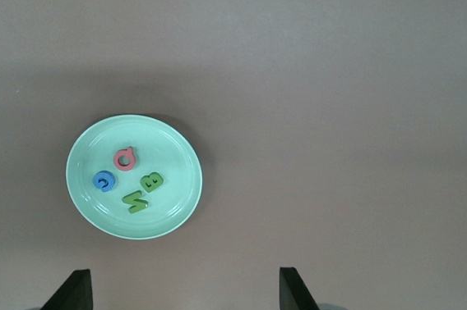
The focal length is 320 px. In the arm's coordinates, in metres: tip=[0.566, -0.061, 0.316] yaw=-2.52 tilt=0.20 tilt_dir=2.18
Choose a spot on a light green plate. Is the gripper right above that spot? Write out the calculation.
Light green plate: at (161, 150)
Where the gripper would land: (197, 130)
Gap right in the image ≈ -0.054 m
Gap up in the image ≈ -0.029 m
Image right, in the arm's axes = (cos(yaw), sin(yaw)) = (cos(-2.52), sin(-2.52)) = (-0.813, -0.582)
Image up, in the arm's axes = (-sin(yaw), cos(yaw)) = (0.582, -0.813)
Move = gap right · image right + gap up · image up = -0.054 · (-0.813, -0.582) + (-0.029) · (0.582, -0.813) = (0.027, 0.055) m
Target = tip + move = (0.566, -0.061) + (0.027, 0.055) = (0.593, -0.006) m
Distance to move = √(0.027² + 0.055²) = 0.061 m
Lined up (within 0.02 m)? 0.061 ≥ 0.02, so no
